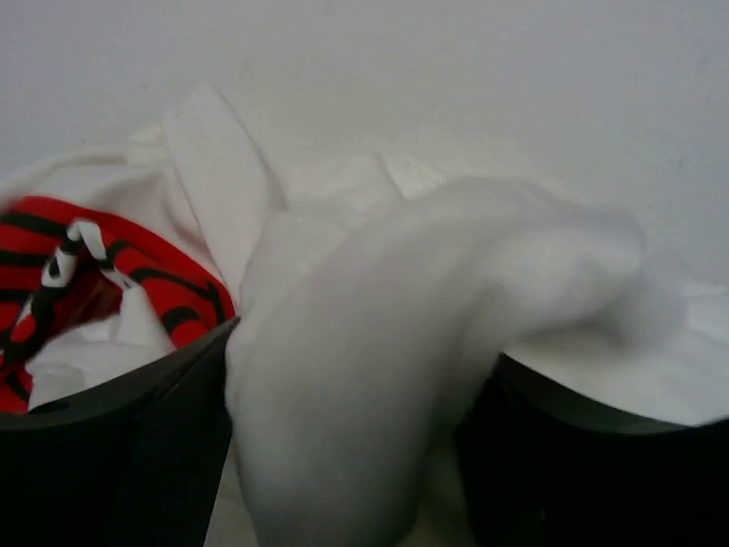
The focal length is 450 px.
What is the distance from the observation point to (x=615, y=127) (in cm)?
22.5

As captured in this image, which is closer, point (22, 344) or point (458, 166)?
point (22, 344)

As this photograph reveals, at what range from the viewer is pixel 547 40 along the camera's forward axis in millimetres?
235

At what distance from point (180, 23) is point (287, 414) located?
0.264 metres

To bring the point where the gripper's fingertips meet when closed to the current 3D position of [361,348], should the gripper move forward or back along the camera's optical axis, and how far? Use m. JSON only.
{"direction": "back", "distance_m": 0.027}

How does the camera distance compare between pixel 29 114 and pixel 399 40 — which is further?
pixel 29 114

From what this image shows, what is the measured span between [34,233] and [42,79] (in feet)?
0.505

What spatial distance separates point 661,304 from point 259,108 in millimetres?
234

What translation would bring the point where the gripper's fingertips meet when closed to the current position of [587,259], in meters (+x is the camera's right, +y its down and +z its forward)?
(0.093, -0.025, 0.023)

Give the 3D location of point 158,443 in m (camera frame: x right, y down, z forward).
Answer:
(-0.041, 0.032, 0.087)

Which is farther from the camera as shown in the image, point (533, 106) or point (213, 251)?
point (533, 106)

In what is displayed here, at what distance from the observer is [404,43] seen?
247 millimetres

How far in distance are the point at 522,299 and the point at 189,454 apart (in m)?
0.113

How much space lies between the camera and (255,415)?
0.383 ft

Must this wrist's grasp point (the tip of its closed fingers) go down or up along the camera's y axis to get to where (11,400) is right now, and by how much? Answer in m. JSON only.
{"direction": "down", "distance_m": 0.035}

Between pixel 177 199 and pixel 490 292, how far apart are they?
0.148m

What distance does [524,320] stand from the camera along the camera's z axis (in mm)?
159

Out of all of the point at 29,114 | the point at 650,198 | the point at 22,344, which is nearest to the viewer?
the point at 22,344

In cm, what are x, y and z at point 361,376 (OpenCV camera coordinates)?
(-0.1, 2.6, 12.0)

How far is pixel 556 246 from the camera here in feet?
0.541

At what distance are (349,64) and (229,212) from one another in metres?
0.119

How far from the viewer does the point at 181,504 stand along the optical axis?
3.87 inches

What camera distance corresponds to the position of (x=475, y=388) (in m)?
0.114

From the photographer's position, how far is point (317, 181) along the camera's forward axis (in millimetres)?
243

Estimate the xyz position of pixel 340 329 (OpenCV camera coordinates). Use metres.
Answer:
(-0.007, 0.014, 0.124)

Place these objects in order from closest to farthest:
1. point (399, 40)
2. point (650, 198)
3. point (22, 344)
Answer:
point (22, 344), point (650, 198), point (399, 40)

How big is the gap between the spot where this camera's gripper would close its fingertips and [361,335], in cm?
2.6
